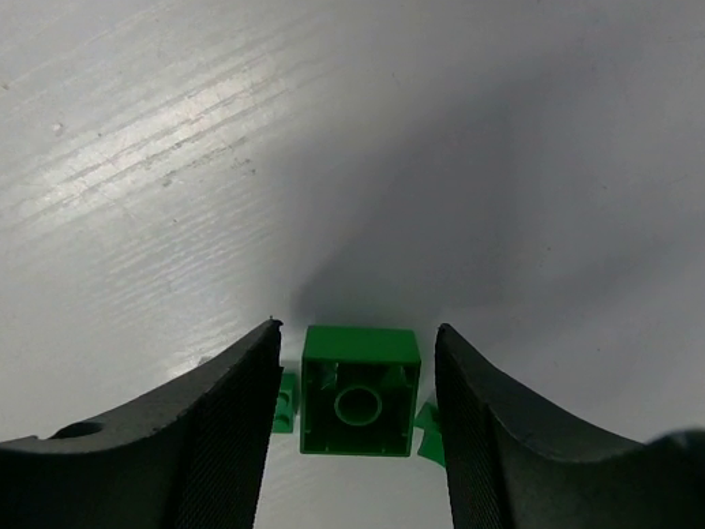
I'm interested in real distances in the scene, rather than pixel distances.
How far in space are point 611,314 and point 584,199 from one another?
3.8cm

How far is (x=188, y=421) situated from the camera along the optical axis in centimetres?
8.2

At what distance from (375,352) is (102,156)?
90 mm

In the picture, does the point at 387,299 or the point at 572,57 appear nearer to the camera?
the point at 572,57

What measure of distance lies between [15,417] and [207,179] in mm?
104

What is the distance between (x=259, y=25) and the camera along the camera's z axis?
13.4cm

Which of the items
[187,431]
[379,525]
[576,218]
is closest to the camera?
[187,431]

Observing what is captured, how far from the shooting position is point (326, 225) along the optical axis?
0.151m

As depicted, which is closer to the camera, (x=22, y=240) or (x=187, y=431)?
(x=187, y=431)

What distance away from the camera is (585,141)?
0.466 ft

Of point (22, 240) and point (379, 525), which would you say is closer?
point (22, 240)

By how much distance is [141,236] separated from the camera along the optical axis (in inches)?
6.03

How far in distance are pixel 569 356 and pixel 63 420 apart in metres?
0.163

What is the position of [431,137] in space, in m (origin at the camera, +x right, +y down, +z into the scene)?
(0.021, -0.034, 0.143)

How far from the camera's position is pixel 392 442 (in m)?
0.151

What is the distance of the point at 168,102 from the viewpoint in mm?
141

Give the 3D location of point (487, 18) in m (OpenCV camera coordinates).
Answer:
(0.034, -0.062, 0.132)

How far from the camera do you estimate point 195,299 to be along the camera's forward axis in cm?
16.0

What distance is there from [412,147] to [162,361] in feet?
0.327

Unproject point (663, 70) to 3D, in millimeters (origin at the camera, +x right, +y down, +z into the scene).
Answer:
(82, -51, 136)

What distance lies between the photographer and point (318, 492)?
184 mm

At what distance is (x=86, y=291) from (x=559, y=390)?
0.149m

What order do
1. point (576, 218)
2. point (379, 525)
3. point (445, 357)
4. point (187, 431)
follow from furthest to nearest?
point (379, 525), point (576, 218), point (445, 357), point (187, 431)
